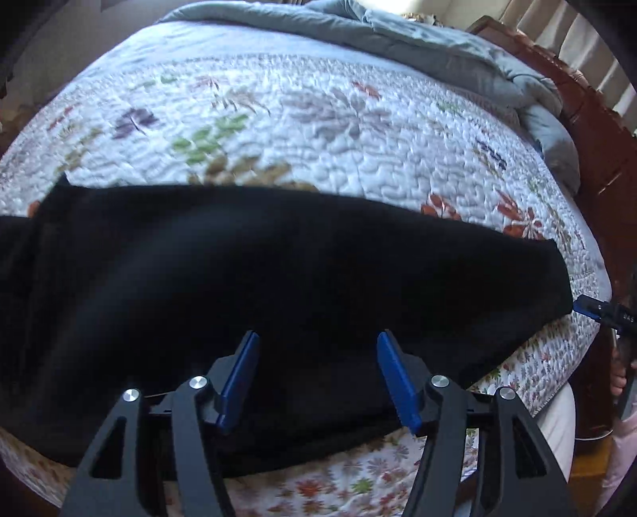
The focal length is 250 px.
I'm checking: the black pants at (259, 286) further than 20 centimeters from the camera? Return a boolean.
false
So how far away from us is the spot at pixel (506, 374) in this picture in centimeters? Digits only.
16.7
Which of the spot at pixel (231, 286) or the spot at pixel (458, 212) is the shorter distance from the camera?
spot at pixel (231, 286)
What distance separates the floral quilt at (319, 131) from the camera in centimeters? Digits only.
23.9
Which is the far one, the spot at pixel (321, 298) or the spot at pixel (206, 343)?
spot at pixel (321, 298)
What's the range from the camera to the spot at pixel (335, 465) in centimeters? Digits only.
11.2
